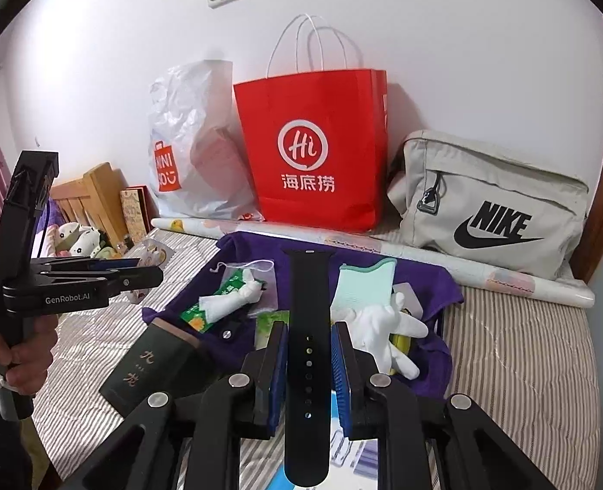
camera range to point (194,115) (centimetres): 40.8
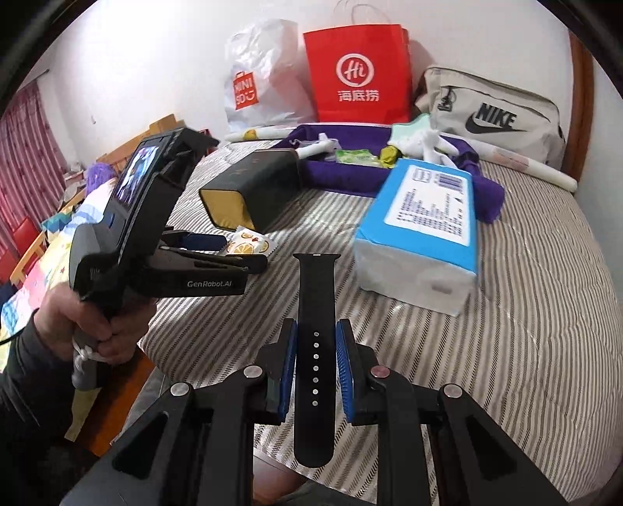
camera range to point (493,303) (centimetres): 17.0
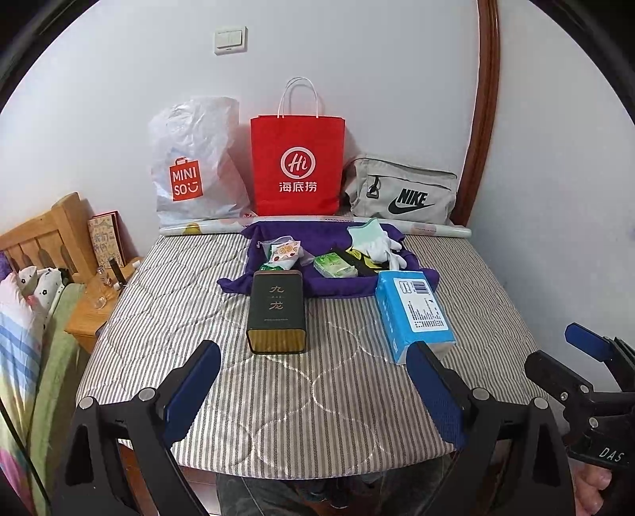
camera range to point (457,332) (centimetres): 39.0
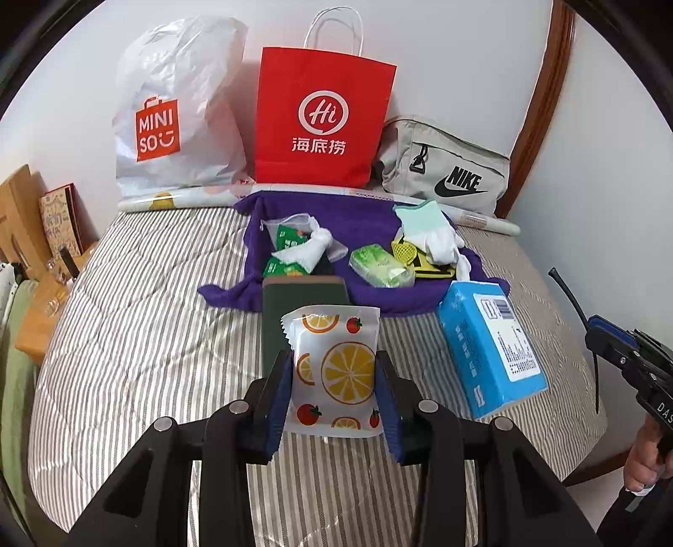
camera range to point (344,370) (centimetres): 11.2
